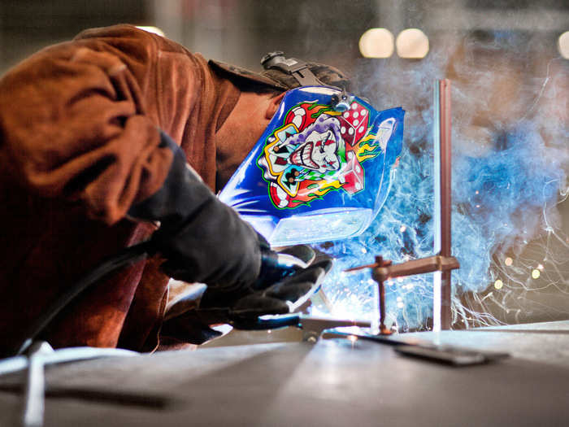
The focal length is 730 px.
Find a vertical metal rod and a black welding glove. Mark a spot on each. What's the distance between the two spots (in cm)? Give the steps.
Vertical metal rod: pixel (445, 199), depth ≈ 124.1 cm
Black welding glove: pixel (200, 230), depth ≈ 92.6 cm
Gap in the image plane ≈ 38.5 cm
Depth gap = 124.1 - 92.6 = 31.5 cm
Distance = sqrt(gap in the image plane^2 + depth gap^2) = sqrt(38.5^2 + 31.5^2) = 49.7 cm
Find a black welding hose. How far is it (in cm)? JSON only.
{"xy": [85, 284], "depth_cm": 94.0}
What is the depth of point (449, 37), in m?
1.403
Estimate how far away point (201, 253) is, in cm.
93.5
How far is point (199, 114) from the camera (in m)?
1.181
